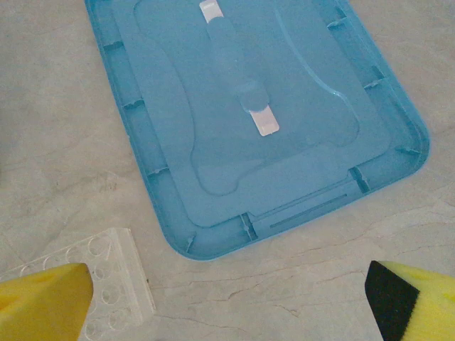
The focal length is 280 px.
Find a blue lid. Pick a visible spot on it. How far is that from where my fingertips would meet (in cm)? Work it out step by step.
Where the fingertips would meet: pixel (228, 276), depth ≈ 9.3 cm
Blue lid: pixel (267, 114), depth ≈ 26.2 cm
Forward = object depth − fingertip depth = 26.2 − 9.3 = 16.9 cm
Right of the fingertips ≈ 3.9 cm
Down from the fingertips ≈ -8.9 cm
Distance = √(forward² + right² + down²) = √(16.9² + 3.9² + (-8.9)²) = 19.5 cm
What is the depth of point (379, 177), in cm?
24.3
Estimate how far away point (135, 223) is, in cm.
25.2
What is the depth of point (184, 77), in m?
0.278
